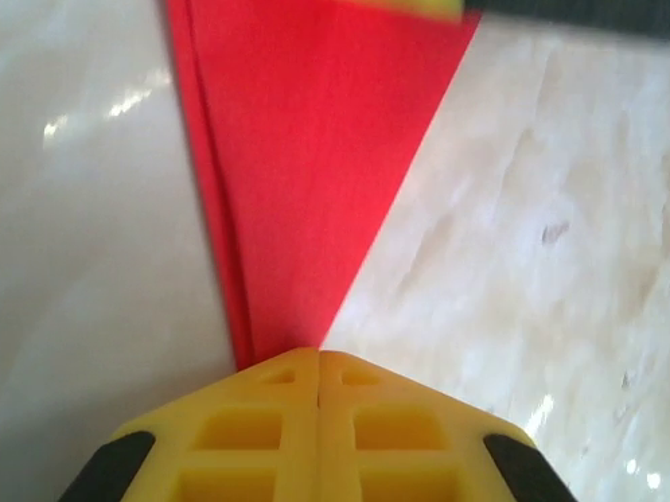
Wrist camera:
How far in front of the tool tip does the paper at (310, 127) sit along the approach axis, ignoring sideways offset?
The forward distance from the fingertips along the approach axis to the paper at (310, 127) is 1.8 cm.
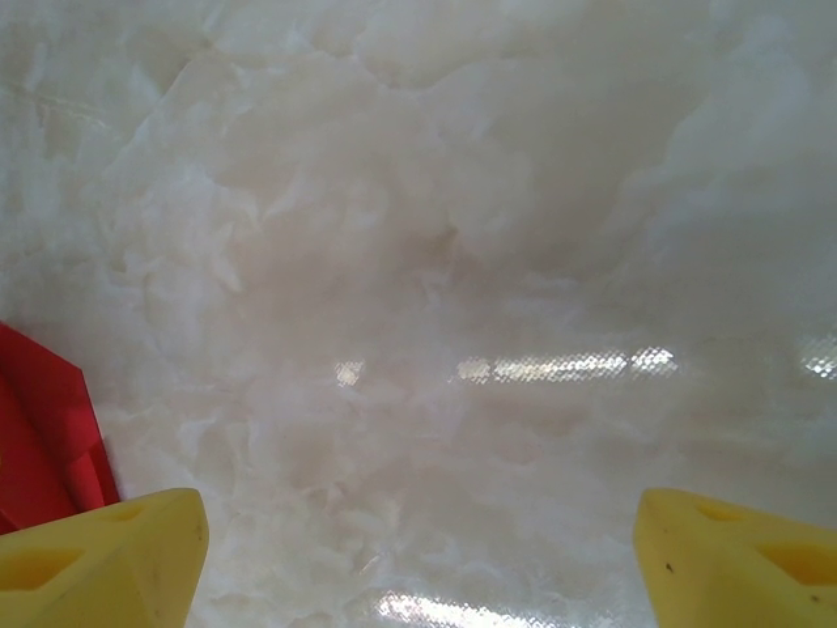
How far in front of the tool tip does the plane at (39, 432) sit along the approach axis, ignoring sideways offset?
The forward distance from the fingertips along the approach axis to the plane at (39, 432) is 12.7 cm.
